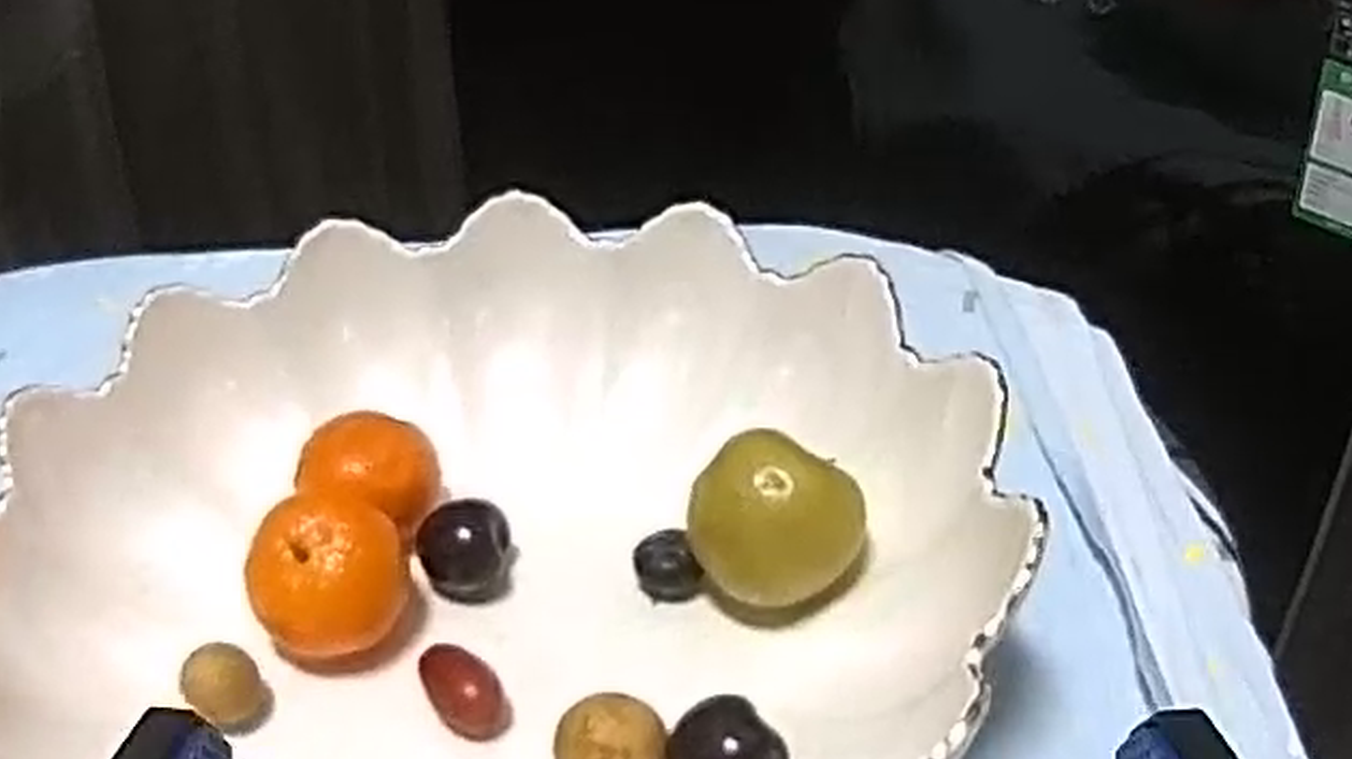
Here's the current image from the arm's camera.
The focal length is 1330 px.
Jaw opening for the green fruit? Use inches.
1.9

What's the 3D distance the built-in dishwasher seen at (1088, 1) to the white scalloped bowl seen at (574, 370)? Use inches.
10.0

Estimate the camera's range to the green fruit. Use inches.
13.6

